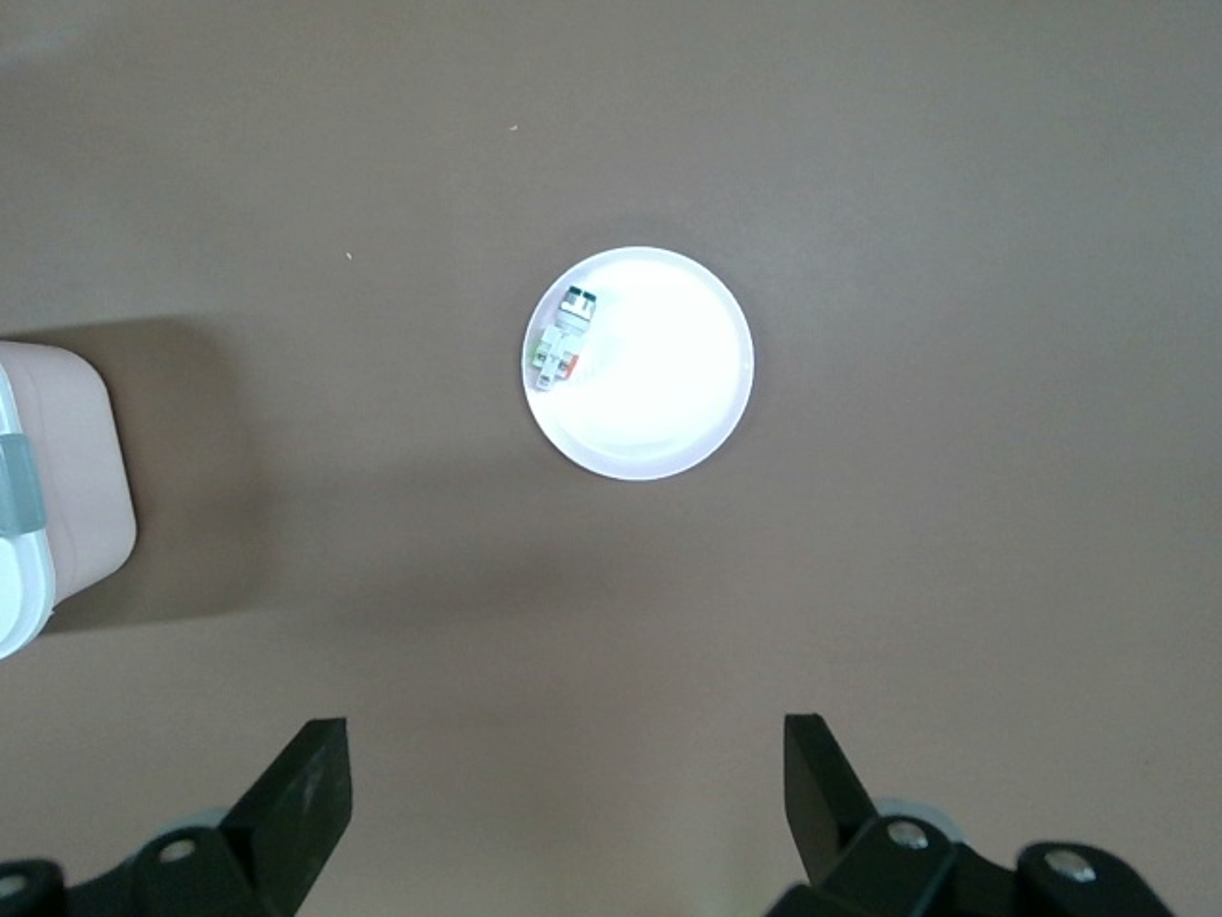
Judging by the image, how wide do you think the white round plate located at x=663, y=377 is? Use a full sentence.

The white round plate located at x=663, y=377 is approximately 7.3 in in width.

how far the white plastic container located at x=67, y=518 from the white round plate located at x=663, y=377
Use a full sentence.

The white plastic container located at x=67, y=518 and the white round plate located at x=663, y=377 sit about 17.7 in from each other.

